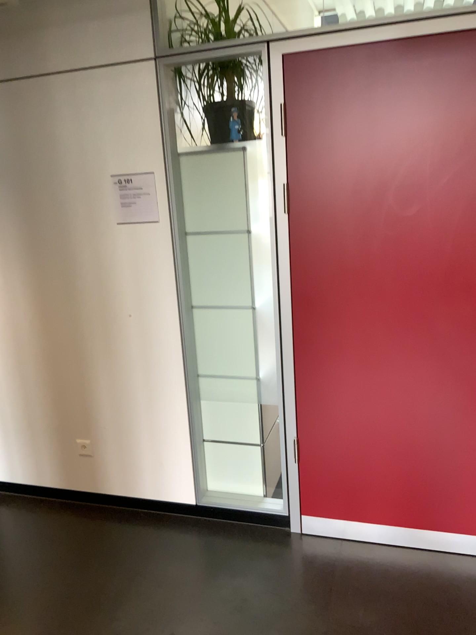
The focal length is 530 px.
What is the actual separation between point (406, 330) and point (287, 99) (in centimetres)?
103

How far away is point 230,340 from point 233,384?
223 millimetres

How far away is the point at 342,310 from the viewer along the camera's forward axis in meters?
2.21

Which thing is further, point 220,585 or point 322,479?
point 322,479

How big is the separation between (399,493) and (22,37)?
2.59m

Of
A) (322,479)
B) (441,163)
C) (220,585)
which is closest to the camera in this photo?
(441,163)

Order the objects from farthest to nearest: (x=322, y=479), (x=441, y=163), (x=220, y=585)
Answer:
(x=322, y=479) → (x=220, y=585) → (x=441, y=163)

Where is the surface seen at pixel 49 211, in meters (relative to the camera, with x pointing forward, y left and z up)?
(2.51, 0.89, 0.47)

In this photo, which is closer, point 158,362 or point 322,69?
point 322,69

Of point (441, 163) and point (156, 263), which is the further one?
point (156, 263)

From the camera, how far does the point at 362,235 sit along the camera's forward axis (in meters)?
2.11

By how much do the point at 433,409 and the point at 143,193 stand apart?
1.54 meters

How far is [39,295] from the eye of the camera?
265cm

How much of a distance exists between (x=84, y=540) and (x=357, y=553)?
127cm

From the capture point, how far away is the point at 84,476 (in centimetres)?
283

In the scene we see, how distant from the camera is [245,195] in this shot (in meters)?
2.32

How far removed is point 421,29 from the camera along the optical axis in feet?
6.11

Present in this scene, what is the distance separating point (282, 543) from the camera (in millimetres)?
2422

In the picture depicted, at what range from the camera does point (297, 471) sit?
244cm

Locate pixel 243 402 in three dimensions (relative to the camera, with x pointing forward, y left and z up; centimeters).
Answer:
(257, -3, -44)

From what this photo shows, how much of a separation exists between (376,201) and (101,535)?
1992 mm

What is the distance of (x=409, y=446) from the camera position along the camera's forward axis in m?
2.27

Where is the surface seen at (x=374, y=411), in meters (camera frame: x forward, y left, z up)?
(2.28, -0.59, -0.43)
